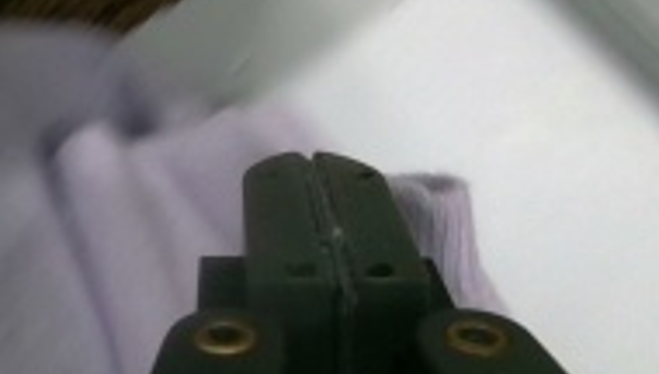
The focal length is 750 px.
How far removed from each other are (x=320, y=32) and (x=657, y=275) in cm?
10.1

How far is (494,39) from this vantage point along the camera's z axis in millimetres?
206

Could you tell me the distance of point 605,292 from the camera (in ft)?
0.610

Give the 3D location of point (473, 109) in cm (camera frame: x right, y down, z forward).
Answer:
(3.5, -2.0, 19.4)

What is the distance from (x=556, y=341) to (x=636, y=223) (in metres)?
0.042

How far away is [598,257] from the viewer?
0.189m

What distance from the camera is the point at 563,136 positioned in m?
0.201

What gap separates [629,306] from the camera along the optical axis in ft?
0.614

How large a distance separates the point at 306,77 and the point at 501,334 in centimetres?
11.5

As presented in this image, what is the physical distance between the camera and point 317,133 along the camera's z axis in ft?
0.574

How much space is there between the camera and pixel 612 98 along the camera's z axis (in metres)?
0.212

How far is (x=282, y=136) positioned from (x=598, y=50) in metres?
0.101

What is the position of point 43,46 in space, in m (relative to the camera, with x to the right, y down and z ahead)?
(-0.049, -0.024, 0.122)

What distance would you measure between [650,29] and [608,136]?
43mm

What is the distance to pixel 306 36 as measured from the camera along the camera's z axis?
0.605ft

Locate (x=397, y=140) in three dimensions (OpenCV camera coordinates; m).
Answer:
(0.015, -0.011, 0.182)

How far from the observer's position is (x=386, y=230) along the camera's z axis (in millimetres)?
86
